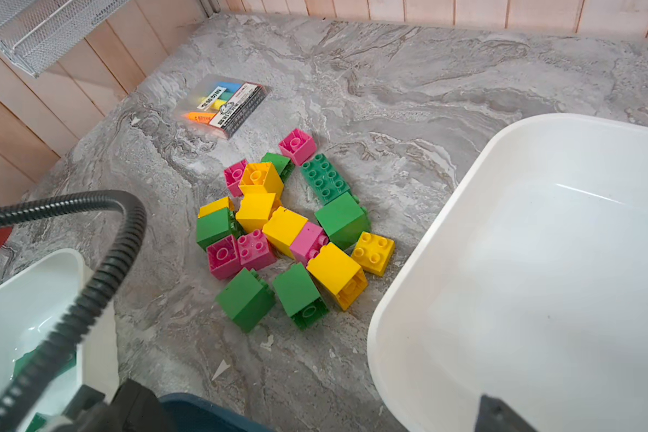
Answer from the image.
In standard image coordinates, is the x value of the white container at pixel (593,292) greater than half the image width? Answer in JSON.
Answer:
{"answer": "yes"}
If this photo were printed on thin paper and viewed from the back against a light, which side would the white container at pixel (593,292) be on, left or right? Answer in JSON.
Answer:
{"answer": "left"}
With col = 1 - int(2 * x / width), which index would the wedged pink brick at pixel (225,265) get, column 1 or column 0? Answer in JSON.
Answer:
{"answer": "column 1"}
